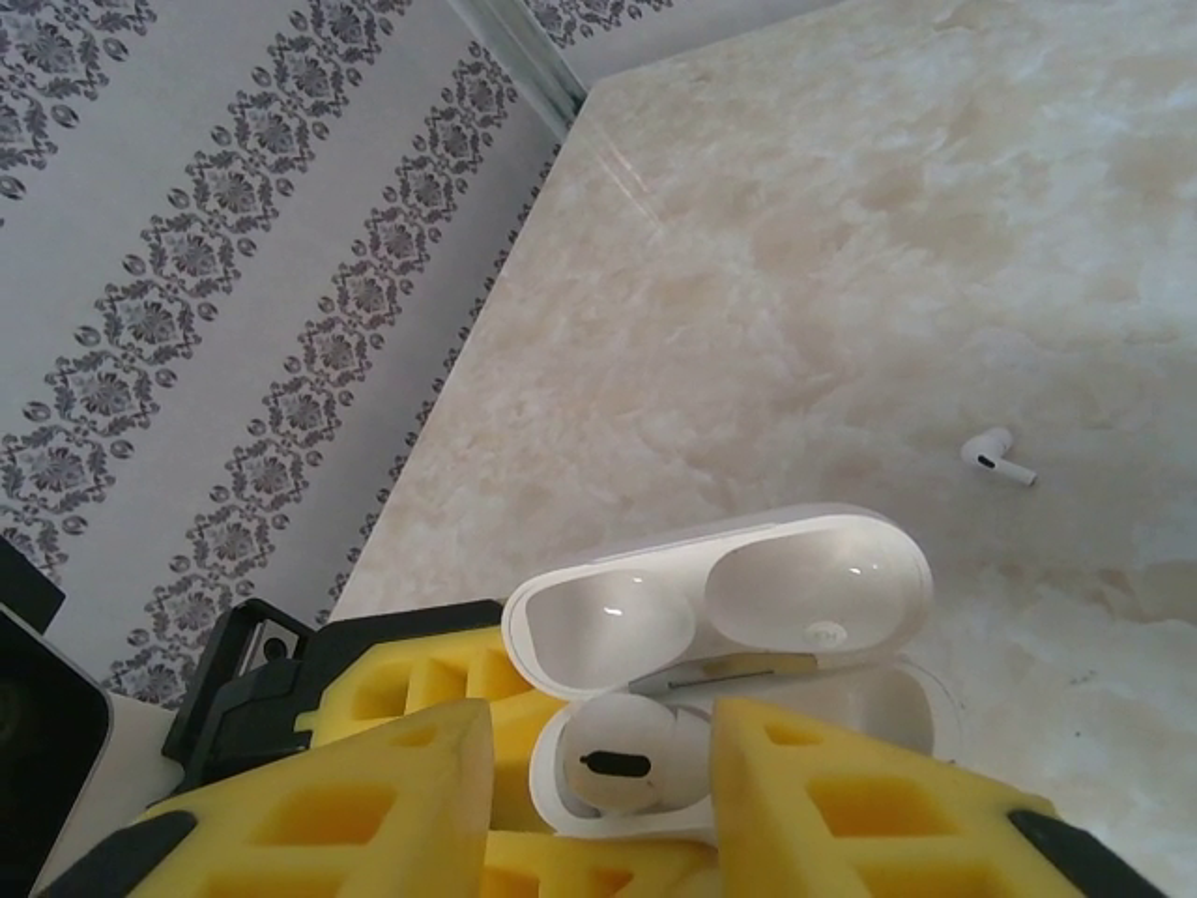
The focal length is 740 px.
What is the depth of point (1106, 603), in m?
0.289
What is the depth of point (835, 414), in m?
0.401
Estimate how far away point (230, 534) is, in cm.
58.8
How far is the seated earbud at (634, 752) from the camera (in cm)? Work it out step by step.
Physical size ≈ 1.5 cm
Opposite edges: (634, 696), (634, 812)
Size in the image = 812 − 696 = 116 px
Distance = focal length × physical size / size in the image = 740 × 1.5 / 116 = 9.6 cm
